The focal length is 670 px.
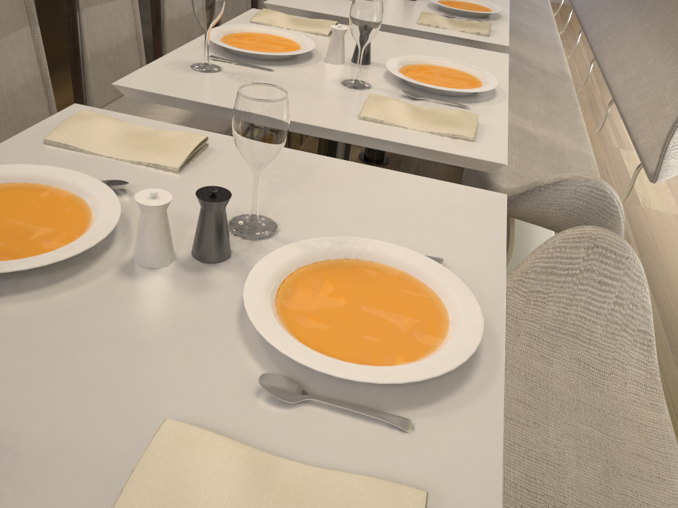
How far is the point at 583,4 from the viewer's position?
13.2 feet

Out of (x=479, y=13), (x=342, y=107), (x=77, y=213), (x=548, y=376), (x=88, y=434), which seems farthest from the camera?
(x=479, y=13)

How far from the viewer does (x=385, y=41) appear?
2226 millimetres

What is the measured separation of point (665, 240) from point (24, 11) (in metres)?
2.63

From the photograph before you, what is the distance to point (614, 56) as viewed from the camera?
288 centimetres

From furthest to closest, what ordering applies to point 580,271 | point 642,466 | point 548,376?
point 580,271 → point 548,376 → point 642,466

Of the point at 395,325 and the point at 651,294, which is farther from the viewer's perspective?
the point at 651,294

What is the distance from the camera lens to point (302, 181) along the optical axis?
4.08ft

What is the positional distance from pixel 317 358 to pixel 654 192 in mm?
3083

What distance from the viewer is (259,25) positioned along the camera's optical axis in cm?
207

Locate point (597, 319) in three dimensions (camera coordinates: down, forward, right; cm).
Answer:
(13, 138, 53)

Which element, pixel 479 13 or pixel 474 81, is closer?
pixel 474 81

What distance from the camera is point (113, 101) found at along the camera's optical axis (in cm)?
227

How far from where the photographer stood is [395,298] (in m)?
0.93

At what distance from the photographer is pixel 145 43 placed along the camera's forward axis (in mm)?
3447

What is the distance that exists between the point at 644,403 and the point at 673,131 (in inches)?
25.9

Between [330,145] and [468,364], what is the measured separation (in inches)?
49.4

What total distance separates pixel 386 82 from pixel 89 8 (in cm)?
98

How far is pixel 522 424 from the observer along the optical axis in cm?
116

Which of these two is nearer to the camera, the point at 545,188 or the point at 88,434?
the point at 88,434

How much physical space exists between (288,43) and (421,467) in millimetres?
1549

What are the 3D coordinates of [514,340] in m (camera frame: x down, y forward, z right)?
(0.17, 1.33, 0.34)

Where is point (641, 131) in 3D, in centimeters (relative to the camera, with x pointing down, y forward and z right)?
(-39, 213, 96)
